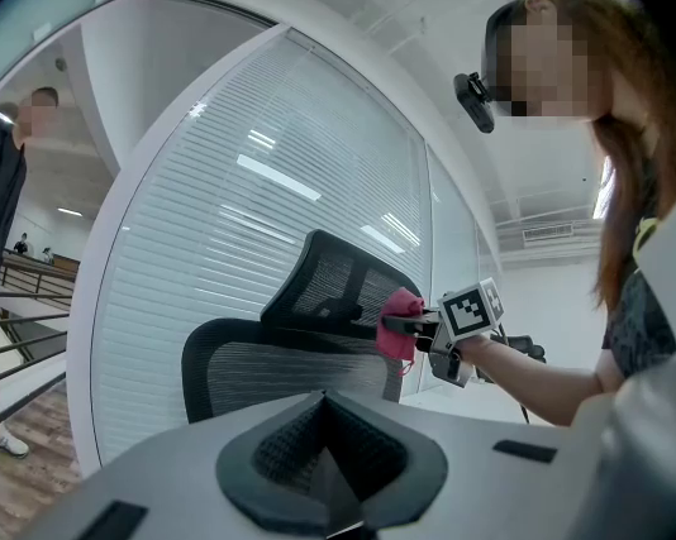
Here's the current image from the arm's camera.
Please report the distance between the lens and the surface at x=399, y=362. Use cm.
49.5 centimeters

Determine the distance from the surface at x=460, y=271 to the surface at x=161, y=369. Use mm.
1579 millimeters

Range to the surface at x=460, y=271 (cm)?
125.8 centimeters

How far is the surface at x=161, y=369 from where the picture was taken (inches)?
9.2 inches

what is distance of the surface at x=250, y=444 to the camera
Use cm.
4.7 centimeters

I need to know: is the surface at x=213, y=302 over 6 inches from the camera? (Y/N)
Y

